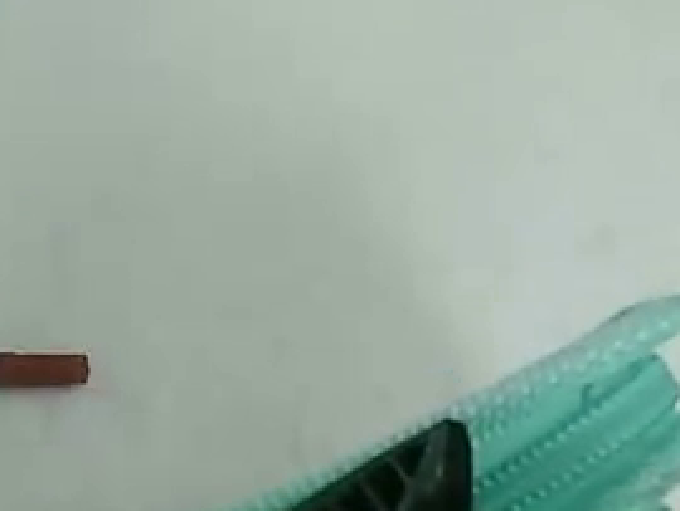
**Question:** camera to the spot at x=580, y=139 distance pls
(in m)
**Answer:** Its depth is about 0.320 m.

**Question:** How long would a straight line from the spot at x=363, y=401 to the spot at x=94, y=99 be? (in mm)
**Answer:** I get 114 mm.

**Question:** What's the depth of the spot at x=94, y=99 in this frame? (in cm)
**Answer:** It's roughly 33.5 cm from the lens.

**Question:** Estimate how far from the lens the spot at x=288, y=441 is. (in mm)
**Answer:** It's about 306 mm away.

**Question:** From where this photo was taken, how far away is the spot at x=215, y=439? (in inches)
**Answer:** That's 12.1 in.

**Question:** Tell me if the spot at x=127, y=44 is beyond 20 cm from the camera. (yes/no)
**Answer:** Yes

